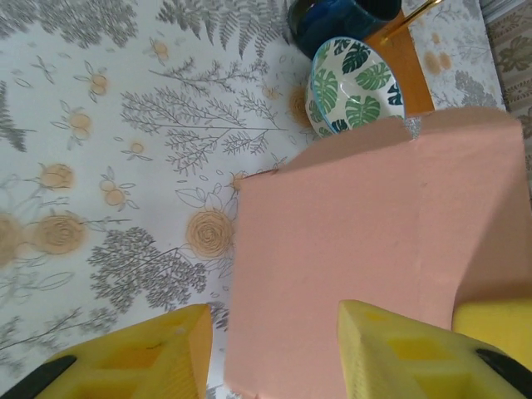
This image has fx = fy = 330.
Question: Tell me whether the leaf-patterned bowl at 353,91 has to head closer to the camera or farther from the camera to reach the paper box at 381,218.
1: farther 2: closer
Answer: 2

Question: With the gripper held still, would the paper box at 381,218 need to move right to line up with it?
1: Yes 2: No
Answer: 2

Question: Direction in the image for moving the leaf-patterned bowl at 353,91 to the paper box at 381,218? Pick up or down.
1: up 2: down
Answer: 2

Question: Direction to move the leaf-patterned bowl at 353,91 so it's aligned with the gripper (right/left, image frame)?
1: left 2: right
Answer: 1

